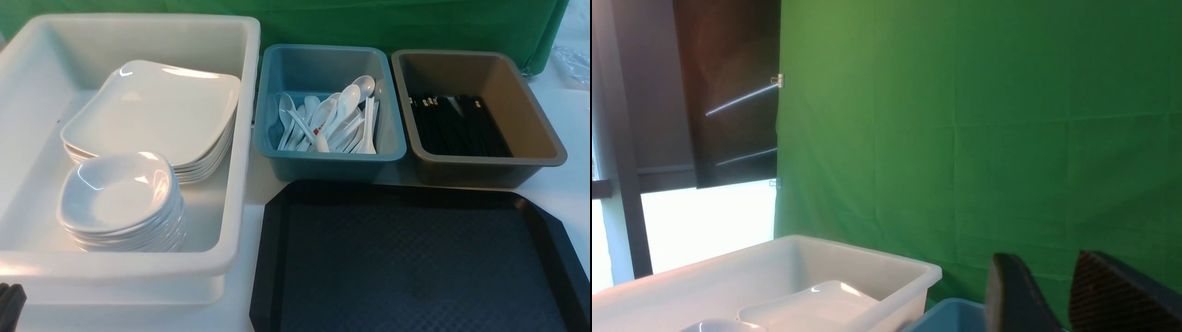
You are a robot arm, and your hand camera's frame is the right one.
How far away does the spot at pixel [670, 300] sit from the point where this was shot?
735 mm.

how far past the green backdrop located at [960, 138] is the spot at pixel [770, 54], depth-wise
293 mm.

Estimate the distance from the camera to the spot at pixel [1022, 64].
700 mm.

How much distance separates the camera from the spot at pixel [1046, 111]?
681 mm.

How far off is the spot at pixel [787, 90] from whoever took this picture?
1029 mm.

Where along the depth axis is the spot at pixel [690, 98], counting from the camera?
1042 mm.

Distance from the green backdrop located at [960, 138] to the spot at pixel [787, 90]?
486 mm.

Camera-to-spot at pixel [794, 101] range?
1018 mm.

